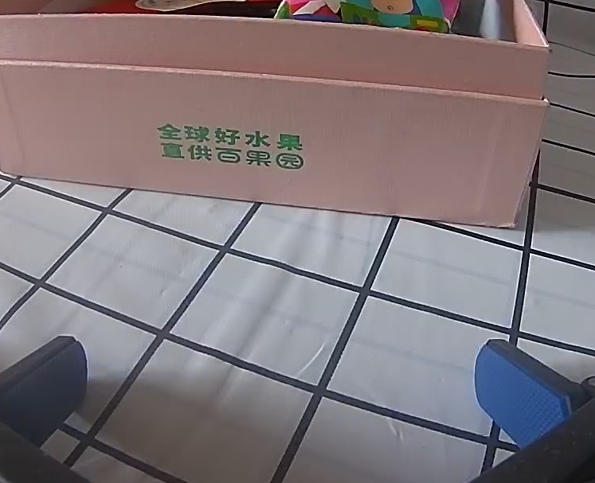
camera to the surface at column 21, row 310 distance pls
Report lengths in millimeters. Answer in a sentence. The depth is 168 millimeters.
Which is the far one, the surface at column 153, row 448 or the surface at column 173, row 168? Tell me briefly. Looks like the surface at column 173, row 168.
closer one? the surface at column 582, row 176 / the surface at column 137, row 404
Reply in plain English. The surface at column 137, row 404, by the look of it.
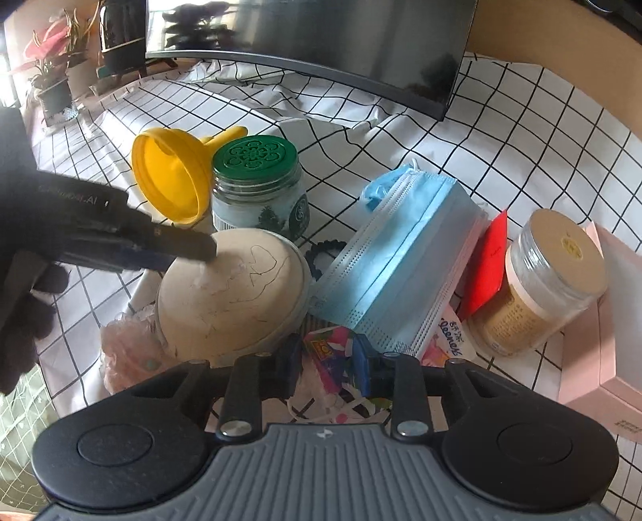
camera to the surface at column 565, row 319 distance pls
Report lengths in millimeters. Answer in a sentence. The depth is 145 millimeters.
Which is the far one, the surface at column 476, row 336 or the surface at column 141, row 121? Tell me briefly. Looks like the surface at column 141, row 121.
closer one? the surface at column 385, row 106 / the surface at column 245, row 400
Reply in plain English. The surface at column 245, row 400, by the look of it.
